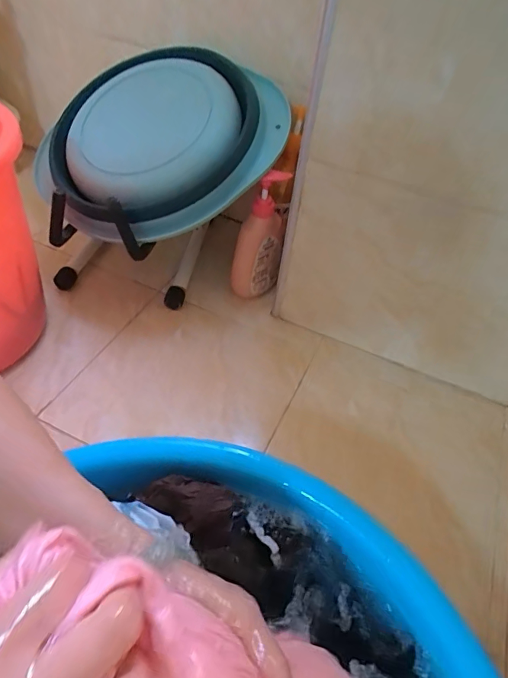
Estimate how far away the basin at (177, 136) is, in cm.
67.9
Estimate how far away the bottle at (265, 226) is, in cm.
72.4
